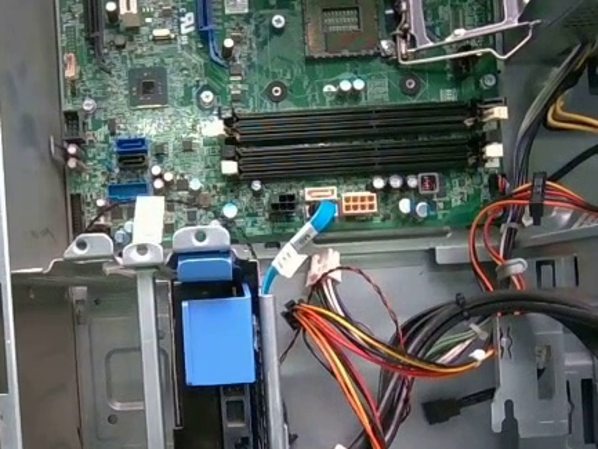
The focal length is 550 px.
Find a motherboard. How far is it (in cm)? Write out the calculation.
Location: (242, 93)
Endpoints: (65, 104), (496, 92)
Span in pixels = √((496 - 65)² + (104 - 92)²) = 431 px
True span ≈ 24.2 cm
Depth = focal length · true span / span in pixels = 550 · 24.2 / 431 = 30.9 cm
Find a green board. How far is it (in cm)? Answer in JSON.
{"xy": [181, 129], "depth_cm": 30.5}
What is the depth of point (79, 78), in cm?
30.4
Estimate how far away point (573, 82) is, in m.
0.29
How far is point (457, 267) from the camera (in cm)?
31.7
